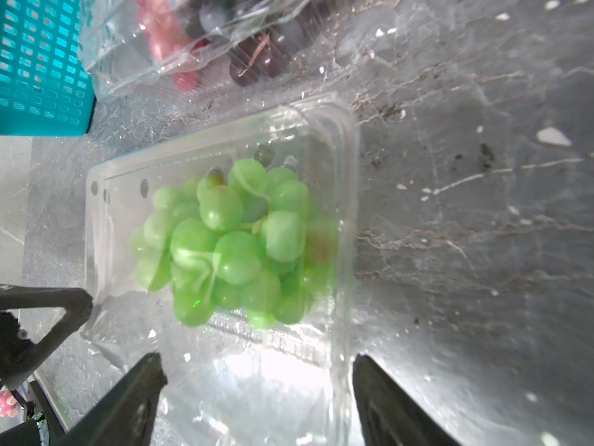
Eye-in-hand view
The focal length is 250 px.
Determine the lateral and vertical displacement of the end effector required to align it with the teal basket at (22, 81) in the gripper's frame.
Left: 24.5 centimeters; up: 9.5 centimeters

How far in front of the end effector tip, along its axis, is the teal basket at (22, 81)?
22.4 centimeters

